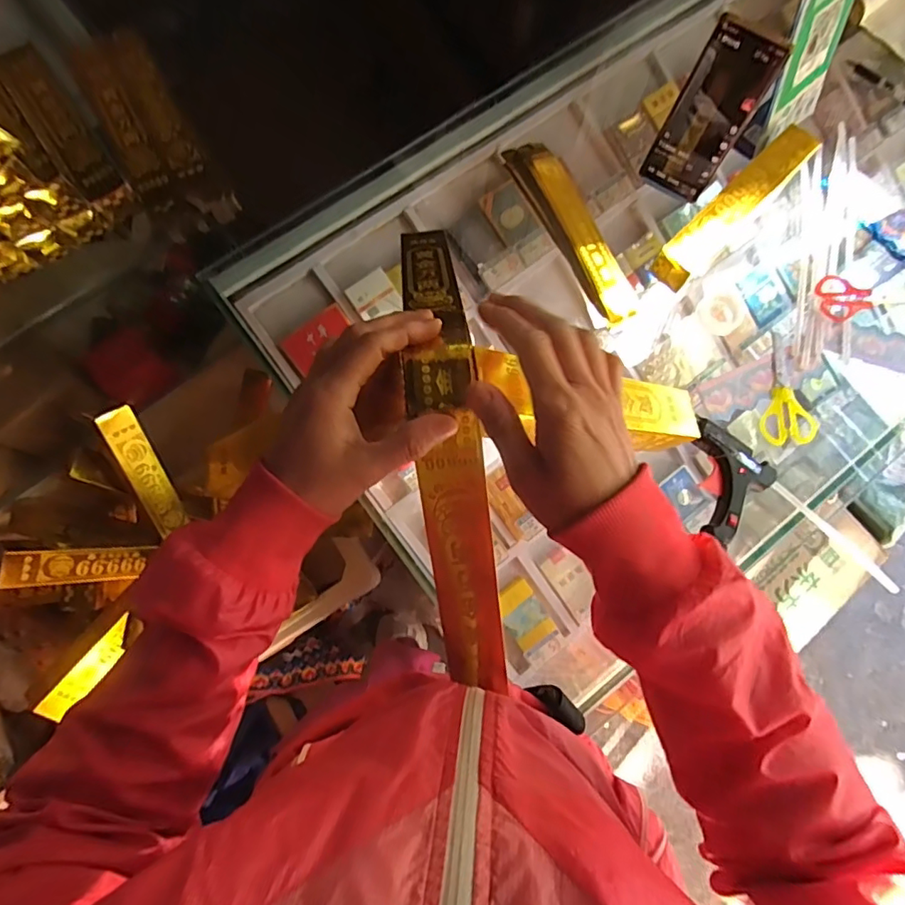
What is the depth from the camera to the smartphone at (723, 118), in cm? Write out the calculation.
Edge pixels: (756, 30), (668, 194)
Actual size parallel to the image plane: about 19.5 cm
Size in the image = sqrt((756 - 668)^2 + (194 - 30)^2) = 186 px
Focal length: about 530 px
Distance = focal length * actual size / size in the image = 530 * 19.5 / 186 = 55.6 cm
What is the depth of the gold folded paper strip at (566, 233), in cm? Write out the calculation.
Edge pixels: (522, 145), (630, 317)
Actual size parallel to the image plane: about 23.1 cm
Size in the image = sqrt((630 - 522)^2 + (317 - 145)^2) = 203 px
Distance = focal length * actual size / size in the image = 530 * 23.1 / 203 = 60.3 cm
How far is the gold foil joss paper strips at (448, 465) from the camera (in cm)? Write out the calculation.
Edge pixels: (423, 231), (471, 685)
Actual size parallel to the image plane: about 32.4 cm
Size in the image = sqrt((471 - 423)^2 + (685 - 231)^2) = 457 px
Distance = focal length * actual size / size in the image = 530 * 32.4 / 457 = 37.6 cm
